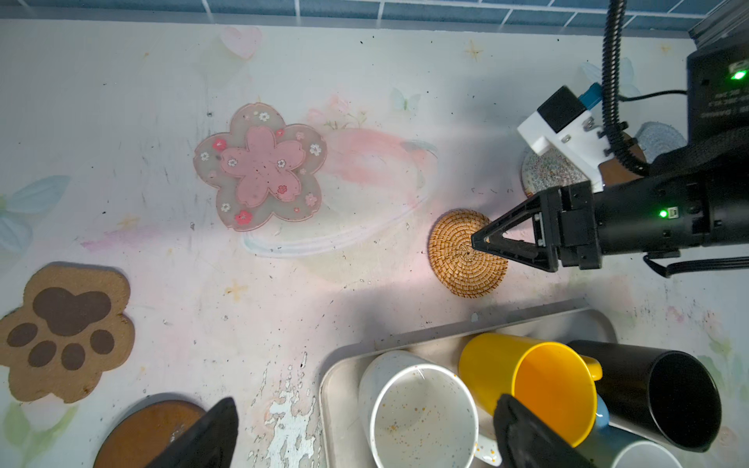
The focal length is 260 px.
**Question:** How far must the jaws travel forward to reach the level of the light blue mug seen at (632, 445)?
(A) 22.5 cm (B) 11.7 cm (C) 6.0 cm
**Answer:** C

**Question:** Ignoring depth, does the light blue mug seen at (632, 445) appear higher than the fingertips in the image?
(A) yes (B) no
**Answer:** B

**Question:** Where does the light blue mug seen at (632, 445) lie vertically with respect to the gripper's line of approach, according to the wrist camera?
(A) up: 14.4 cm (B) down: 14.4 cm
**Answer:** B

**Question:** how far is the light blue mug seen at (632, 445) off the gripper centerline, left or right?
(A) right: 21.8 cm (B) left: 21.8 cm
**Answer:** A

